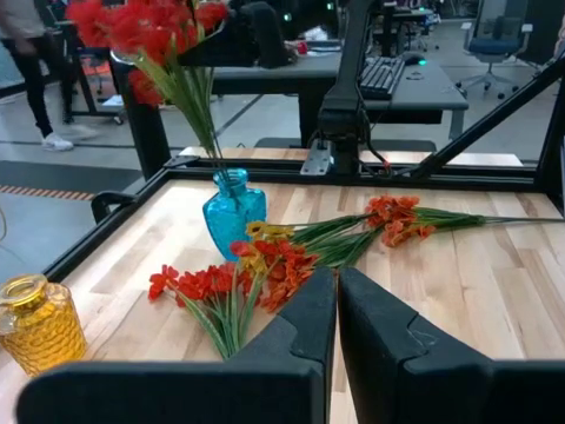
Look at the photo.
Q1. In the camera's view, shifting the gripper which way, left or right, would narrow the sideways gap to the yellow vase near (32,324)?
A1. left

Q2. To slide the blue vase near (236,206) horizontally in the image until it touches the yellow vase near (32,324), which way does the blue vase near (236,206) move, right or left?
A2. left

